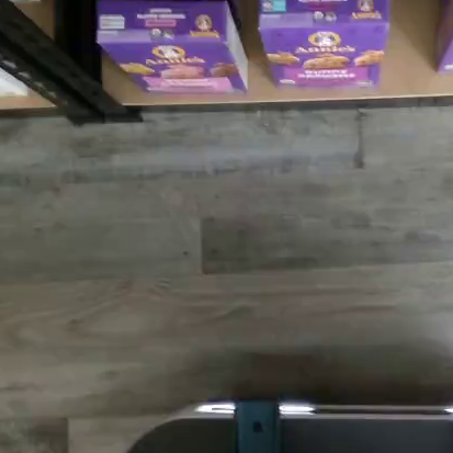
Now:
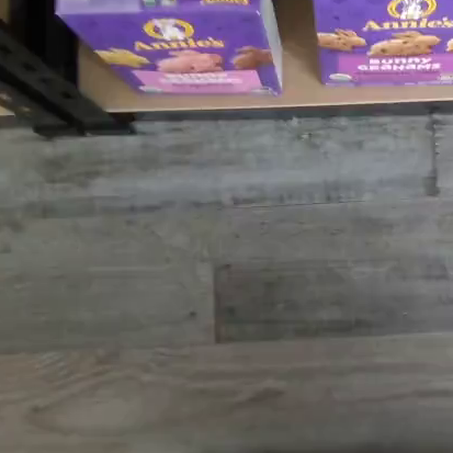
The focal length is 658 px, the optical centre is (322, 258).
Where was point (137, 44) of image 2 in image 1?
[147, 60]
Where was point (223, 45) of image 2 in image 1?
[204, 61]
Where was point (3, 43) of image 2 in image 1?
[62, 61]
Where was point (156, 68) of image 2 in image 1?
[159, 75]
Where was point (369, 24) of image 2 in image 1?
[299, 49]
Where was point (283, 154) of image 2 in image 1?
[251, 137]
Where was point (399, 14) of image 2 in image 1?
[318, 43]
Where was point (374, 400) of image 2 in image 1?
[316, 314]
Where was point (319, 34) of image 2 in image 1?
[268, 54]
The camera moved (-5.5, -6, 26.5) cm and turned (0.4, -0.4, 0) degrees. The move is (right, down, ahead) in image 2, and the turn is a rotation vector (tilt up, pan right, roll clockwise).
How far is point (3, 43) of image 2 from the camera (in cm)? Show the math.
Same point in image 1: (62, 61)
Lens distortion: small
Corrected for the turn = (62, 61) rotated by (-0.4, 0.4, 0) degrees = (68, 67)
Shift in x = 68 - 3 = 65 px
Pixels from centre = 68 - 322 = -254 px
Depth = (focal length · move right - pixels from centre · move ahead) / shift = (658 · (-5.5) - (-254) · 26.5) / 65 = (-3619 - (-6731)) / 65 = 3112 / 65 = 47.9 cm
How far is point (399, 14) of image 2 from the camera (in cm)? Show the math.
Same point in image 1: (318, 43)
Lens distortion: small
Corrected for the turn = (318, 43) rotated by (-0.4, 0.4, 0) degrees = (323, 48)
Shift in x = 323 - 399 = -76 px
Pixels from centre = 323 - 322 = 1 px
Depth = (focal length · move right - pixels from centre · move ahead) / shift = (658 · (-5.5) - 1 · 26.5) / (-76) = (-3619 - 26.5) / (-76) = -3645.5 / (-76) = 48.0 cm
